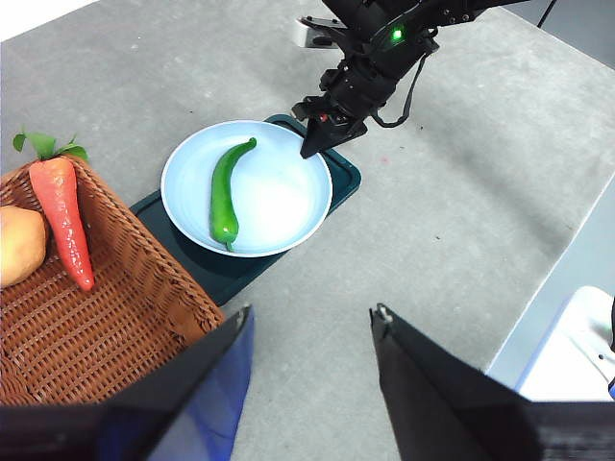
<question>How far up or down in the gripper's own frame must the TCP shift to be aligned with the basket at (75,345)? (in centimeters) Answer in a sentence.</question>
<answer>For the arm to point straight at the basket at (75,345), its up/down shift in the gripper's own frame is 17.7 centimeters down.</answer>
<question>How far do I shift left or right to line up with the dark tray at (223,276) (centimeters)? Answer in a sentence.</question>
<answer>To line the gripper up with the dark tray at (223,276), it needs to move 10.1 centimeters left.</answer>
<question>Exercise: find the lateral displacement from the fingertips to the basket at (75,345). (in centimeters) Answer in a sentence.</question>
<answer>The off-center distance of the basket at (75,345) from the gripper centerline is 22.9 centimeters left.</answer>
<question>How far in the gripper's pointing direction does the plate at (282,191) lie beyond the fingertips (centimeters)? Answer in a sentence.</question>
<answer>The remaining forward travel before the fingers are even with the plate at (282,191) is 42.0 centimeters.</answer>
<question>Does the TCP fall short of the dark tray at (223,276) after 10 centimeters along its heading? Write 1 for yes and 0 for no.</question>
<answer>1</answer>
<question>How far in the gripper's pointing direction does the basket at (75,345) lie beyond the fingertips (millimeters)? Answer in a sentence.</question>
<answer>The axial distance from the jaws to the basket at (75,345) is 240 millimeters.</answer>
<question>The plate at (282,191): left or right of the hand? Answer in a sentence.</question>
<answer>The plate at (282,191) is positioned to the gripper's left.</answer>
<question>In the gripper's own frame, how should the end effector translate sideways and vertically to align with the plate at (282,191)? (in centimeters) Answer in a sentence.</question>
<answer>To center the plate at (282,191) on the tool axis, the gripper moves 4.0 centimeters left and 7.4 centimeters down.</answer>
